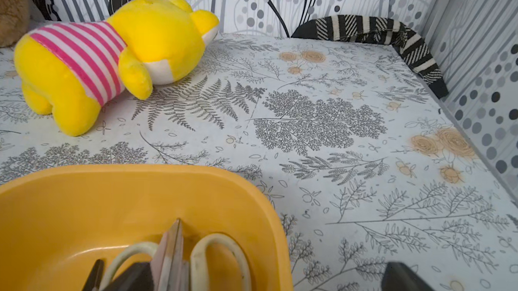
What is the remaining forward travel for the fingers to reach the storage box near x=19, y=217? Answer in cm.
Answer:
4.1 cm
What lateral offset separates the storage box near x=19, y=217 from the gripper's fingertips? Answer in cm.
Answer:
Left by 13.3 cm
